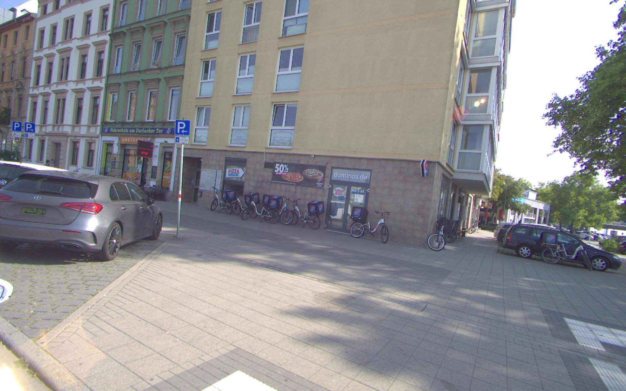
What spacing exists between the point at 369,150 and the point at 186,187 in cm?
1261

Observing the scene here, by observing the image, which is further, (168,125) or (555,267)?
(168,125)

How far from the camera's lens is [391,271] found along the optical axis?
7724 mm

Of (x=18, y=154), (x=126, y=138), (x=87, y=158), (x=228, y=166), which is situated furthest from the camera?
(x=18, y=154)

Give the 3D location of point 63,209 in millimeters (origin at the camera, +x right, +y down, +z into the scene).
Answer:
(-3828, 73, 4905)

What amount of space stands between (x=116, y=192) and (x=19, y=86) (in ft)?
124

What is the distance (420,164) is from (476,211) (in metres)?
26.2

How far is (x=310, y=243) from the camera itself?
10508 mm

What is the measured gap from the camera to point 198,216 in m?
14.1

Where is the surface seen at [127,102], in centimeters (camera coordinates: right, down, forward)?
(-1347, -707, 2325)

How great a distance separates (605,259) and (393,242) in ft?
29.0

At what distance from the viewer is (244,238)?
10.1 m

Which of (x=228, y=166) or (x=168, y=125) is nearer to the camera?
(x=228, y=166)

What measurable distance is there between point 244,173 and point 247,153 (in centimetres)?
102

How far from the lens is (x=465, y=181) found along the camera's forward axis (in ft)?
56.4

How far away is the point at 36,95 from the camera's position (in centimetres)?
3029

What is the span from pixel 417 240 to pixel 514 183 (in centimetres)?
5883

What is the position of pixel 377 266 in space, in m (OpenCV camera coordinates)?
(1.58, 1.51, 8.15)

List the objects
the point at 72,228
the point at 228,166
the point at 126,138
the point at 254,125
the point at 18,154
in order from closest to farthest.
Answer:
the point at 72,228 → the point at 254,125 → the point at 228,166 → the point at 126,138 → the point at 18,154

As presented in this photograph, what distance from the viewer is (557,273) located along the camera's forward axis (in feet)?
33.2

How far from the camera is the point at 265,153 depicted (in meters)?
16.5

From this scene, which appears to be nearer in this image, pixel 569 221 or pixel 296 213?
pixel 296 213

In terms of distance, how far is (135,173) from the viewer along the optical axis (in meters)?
22.8
